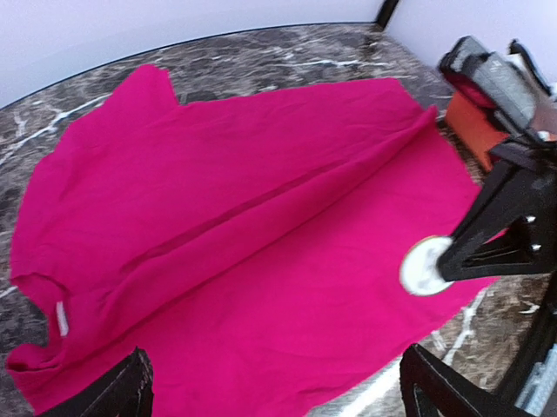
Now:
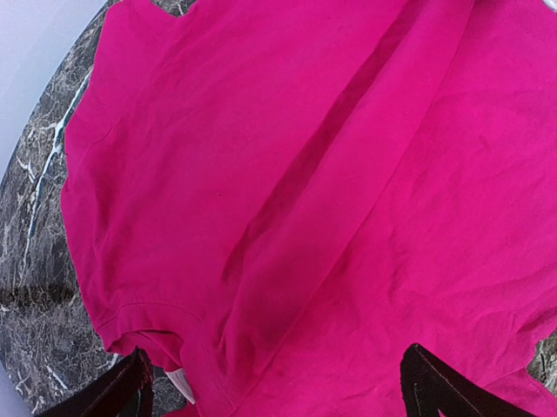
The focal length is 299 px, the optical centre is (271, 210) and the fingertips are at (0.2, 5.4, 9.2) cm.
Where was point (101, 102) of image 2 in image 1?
[103, 124]
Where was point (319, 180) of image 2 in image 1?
[195, 242]
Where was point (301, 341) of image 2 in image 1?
[150, 329]
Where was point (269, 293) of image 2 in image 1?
[139, 290]
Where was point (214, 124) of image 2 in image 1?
[163, 183]
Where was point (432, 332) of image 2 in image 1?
[234, 362]
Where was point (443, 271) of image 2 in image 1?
[254, 328]
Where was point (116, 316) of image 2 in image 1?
[32, 260]
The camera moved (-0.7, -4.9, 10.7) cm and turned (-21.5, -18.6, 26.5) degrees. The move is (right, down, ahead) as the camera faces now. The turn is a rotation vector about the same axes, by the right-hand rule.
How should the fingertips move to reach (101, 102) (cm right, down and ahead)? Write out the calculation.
Match in image 1: (103, 124)
Lens distortion: too large to triangulate
Depth: about 22.5 cm
Right of the camera: about -15.1 cm
Down from the camera: about -9.6 cm
Offset = (right, down, depth) - fingertips = (-15.1, -9.6, 22.5) - (0.2, 5.4, 9.2) = (-15.3, -15.0, 13.3) cm
Between the fingers? no
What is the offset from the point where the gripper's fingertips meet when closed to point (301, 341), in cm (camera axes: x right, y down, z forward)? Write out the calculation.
Match in image 1: (150, 329)
Lens distortion: too large to triangulate
Depth: about 17.2 cm
Right of the camera: about 1.9 cm
Down from the camera: about 8.2 cm
Offset = (right, down, depth) - fingertips = (1.9, 8.2, 17.2) - (0.2, 5.4, 9.2) = (1.7, 2.8, 8.0) cm
Between the fingers? no
